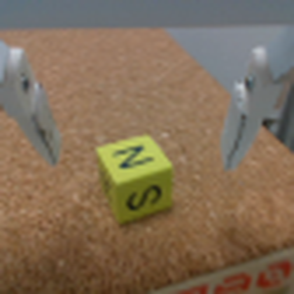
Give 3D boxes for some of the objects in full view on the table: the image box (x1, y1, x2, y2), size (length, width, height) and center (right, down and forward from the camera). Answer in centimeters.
- yellow letter cube: [98, 136, 172, 224]; [3.6, 3.4, 3.5]; [-0.9, 2.0, 22.6] cm

